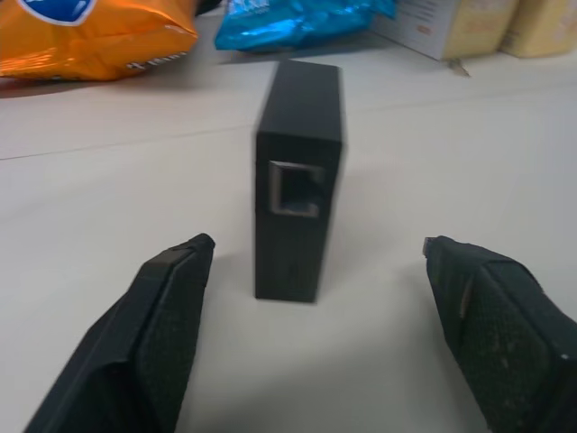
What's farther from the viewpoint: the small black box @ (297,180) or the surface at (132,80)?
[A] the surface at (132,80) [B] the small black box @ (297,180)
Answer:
A
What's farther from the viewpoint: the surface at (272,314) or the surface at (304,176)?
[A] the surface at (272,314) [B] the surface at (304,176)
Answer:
A
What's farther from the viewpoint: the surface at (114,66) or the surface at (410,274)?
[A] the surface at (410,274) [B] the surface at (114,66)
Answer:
B
